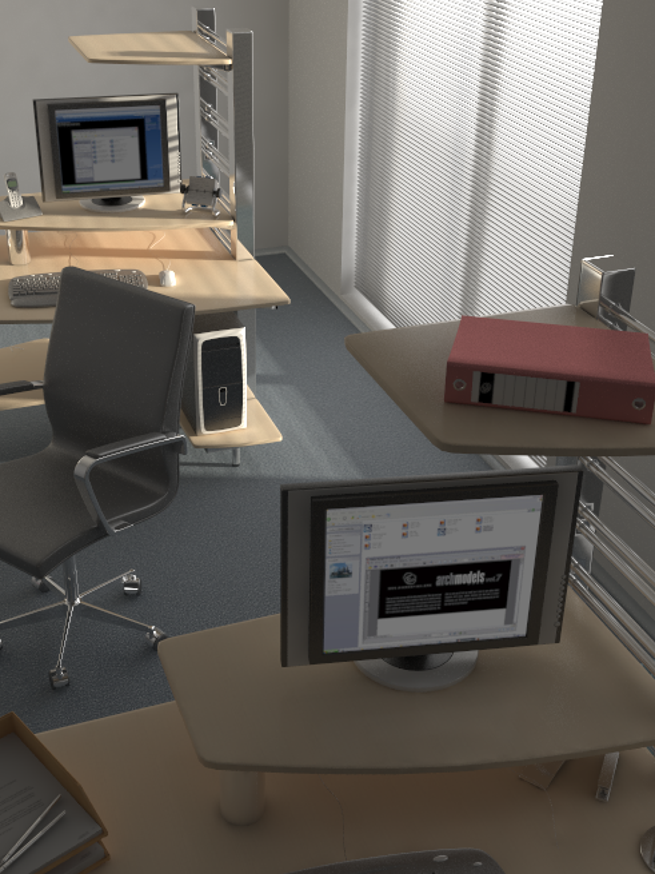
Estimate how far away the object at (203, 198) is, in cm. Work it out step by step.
Edge pixels: (214, 178), (214, 217)
Actual size ≈ 14.5 cm
Size in pixels = 217 - 178 = 39 px
Focal length ≈ 1180 px
Depth = focal length * actual size / size in pixels = 1180 * 14.5 / 39 = 438.7 cm
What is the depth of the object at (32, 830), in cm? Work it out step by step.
Edge pixels: (61, 794), (0, 872)
Actual size ≈ 16.7 cm
Size in pixels = sqrt((61 - 0)^2 + (872 - 794)^2) = 99 px
Depth = focal length * actual size / size in pixels = 1180 * 16.7 / 99 = 199.1 cm
